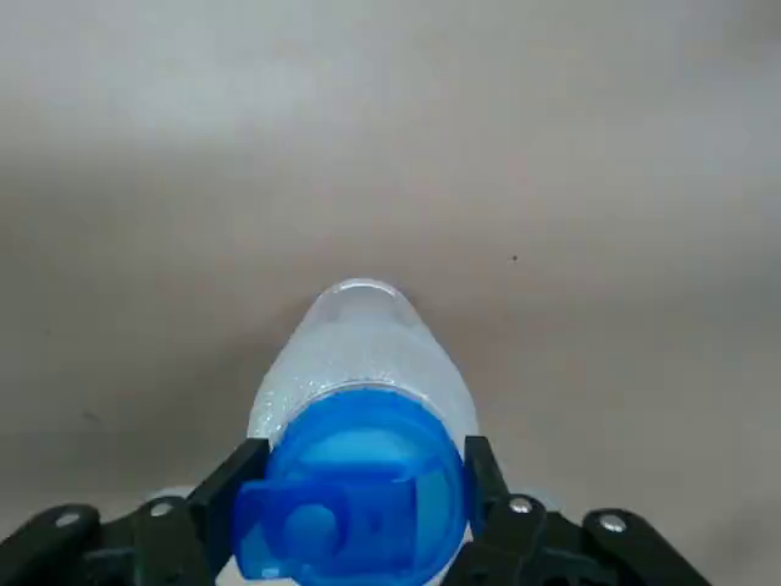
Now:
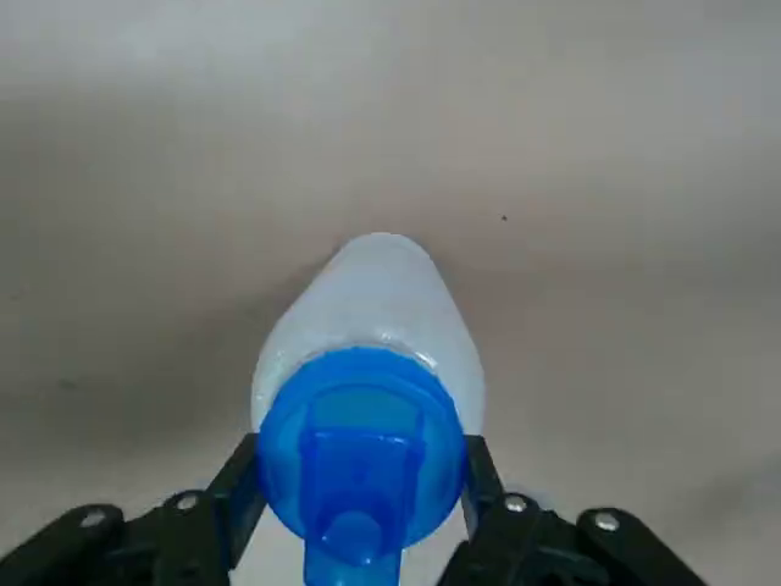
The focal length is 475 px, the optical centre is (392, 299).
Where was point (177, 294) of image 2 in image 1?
[204, 330]
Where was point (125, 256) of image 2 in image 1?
[155, 294]
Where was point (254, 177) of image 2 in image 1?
[280, 219]
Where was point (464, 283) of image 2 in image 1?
[478, 317]
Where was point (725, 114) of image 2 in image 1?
[718, 156]
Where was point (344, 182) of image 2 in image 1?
[364, 223]
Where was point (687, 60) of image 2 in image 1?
[679, 109]
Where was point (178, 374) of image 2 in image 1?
[202, 408]
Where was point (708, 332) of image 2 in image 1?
[717, 362]
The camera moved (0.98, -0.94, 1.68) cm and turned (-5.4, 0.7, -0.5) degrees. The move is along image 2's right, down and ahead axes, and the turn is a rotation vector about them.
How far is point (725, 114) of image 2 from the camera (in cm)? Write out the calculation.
Match in image 1: (718, 156)
Lens distortion: small
Corrected for the turn = (718, 156) rotated by (5.4, -0.7, 0.5) degrees = (722, 110)
Disparity in y = 110 − 114 = -4 px, too small to triangulate
Estimated depth ≈ 34.2 cm
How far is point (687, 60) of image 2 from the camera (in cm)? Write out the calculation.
Match in image 1: (679, 109)
Lens distortion: small
Corrected for the turn = (679, 109) rotated by (5.4, -0.7, 0.5) degrees = (685, 59)
Disparity in x = 685 − 687 = -2 px, too small to triangulate
Estimated depth ≈ 33.2 cm
